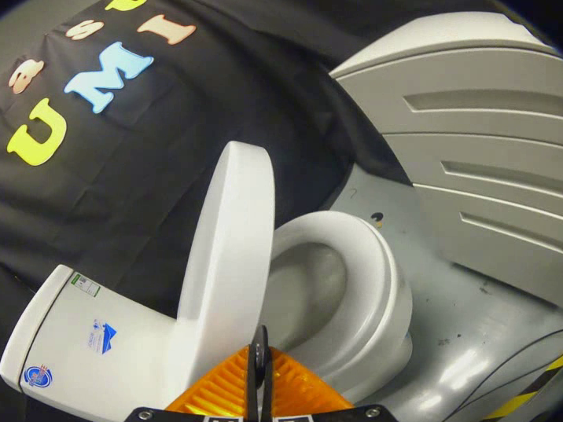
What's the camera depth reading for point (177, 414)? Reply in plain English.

From the viewpoint of this photo, point (177, 414) is 0.053 m away.

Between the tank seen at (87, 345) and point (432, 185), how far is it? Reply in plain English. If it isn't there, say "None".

Point (432, 185) and the tank seen at (87, 345) sit about 0.626 m from each other.

